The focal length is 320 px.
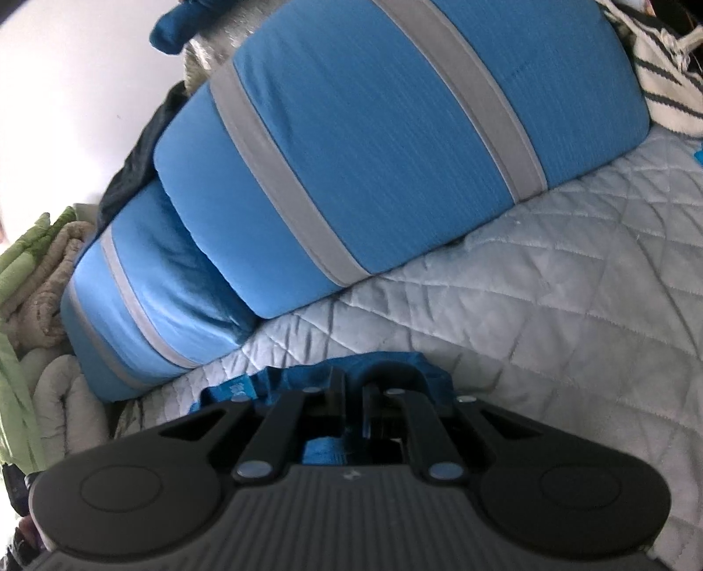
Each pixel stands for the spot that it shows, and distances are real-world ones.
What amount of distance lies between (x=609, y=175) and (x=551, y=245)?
11.9cm

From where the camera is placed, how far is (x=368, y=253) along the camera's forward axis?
0.35 metres

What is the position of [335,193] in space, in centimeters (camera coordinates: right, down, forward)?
(-1.3, -10.2, 31.6)

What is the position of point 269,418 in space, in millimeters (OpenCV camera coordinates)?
(-20, 31, 78)

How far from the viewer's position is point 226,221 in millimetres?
375

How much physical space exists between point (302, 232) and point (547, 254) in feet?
0.81

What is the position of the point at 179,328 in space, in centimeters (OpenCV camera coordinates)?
(-27.4, 5.3, 47.7)

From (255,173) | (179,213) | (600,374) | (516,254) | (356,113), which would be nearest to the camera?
(600,374)

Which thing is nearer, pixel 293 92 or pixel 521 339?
pixel 521 339

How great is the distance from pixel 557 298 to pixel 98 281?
0.69 meters

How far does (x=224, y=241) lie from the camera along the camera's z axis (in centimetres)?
39.3

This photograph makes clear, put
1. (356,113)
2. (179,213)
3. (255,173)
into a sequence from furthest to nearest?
(179,213) → (255,173) → (356,113)

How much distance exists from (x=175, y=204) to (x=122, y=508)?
446mm

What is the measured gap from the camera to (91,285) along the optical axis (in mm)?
503

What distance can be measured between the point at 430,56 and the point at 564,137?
0.14 metres

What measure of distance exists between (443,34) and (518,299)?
23.5 centimetres

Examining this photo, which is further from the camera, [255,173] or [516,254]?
[255,173]

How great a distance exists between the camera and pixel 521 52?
0.20 metres

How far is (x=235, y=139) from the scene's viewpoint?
0.32m

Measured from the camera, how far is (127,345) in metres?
0.53

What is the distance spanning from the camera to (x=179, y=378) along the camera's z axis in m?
0.59

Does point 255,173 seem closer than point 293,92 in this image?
No

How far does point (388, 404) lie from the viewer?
0.10 meters
